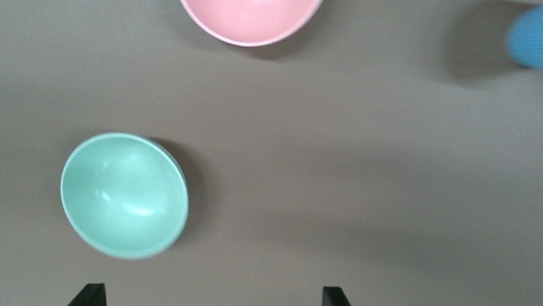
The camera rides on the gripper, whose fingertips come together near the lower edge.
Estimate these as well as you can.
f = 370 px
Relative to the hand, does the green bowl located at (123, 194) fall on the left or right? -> Left
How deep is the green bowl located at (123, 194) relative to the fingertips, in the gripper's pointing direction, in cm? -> Roughly 26.9 centimetres
